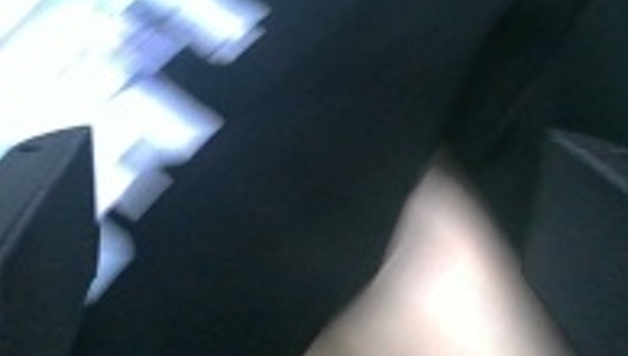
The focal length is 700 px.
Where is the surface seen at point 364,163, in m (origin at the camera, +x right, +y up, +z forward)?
(0.010, 0.003, 0.149)

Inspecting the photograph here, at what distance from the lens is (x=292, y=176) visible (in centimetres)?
14.0

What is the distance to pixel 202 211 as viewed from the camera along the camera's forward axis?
13.6cm

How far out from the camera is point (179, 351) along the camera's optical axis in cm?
12.3

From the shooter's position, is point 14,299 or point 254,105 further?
point 254,105

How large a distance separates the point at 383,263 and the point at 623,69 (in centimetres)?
6.5

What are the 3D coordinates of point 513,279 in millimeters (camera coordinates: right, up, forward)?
(39, -20, 144)

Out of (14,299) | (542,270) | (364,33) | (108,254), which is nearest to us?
(14,299)

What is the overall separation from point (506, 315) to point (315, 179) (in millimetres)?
45

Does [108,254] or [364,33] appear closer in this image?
[108,254]

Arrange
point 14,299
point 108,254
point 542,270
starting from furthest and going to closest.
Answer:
1. point 108,254
2. point 542,270
3. point 14,299

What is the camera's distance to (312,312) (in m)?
0.141

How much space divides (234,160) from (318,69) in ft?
0.091

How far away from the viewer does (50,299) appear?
8.1 cm

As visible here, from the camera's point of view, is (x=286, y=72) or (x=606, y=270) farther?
(x=286, y=72)

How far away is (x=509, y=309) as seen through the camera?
5.62 inches

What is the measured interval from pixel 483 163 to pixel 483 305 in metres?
0.028

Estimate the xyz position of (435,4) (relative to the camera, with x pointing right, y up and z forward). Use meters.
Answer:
(0.027, 0.039, 0.160)

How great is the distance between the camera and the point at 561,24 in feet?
0.524

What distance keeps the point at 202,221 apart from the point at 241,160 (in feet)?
0.050

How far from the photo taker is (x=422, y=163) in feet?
0.493

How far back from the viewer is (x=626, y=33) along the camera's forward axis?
0.158m
